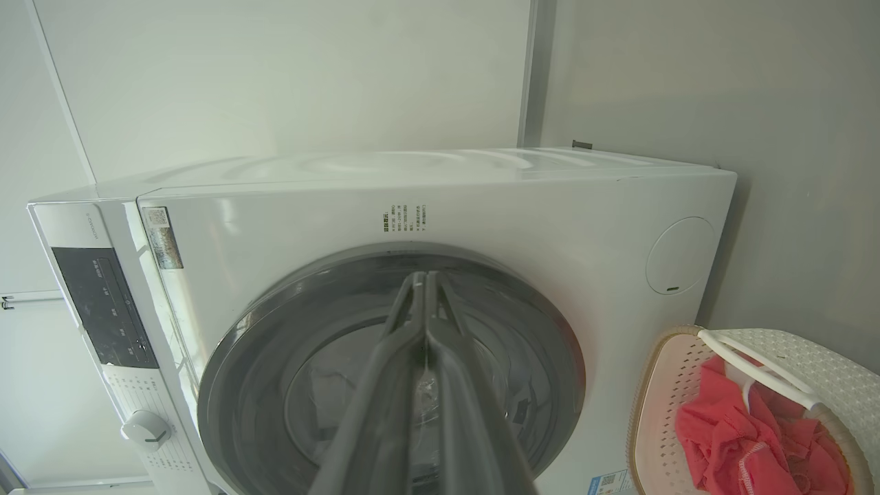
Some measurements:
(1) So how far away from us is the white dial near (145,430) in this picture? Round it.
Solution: Roughly 44cm.
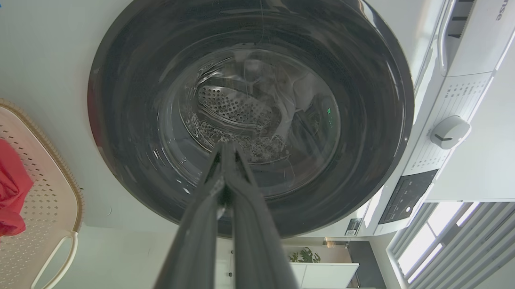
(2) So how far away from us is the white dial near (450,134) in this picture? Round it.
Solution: Roughly 34cm.
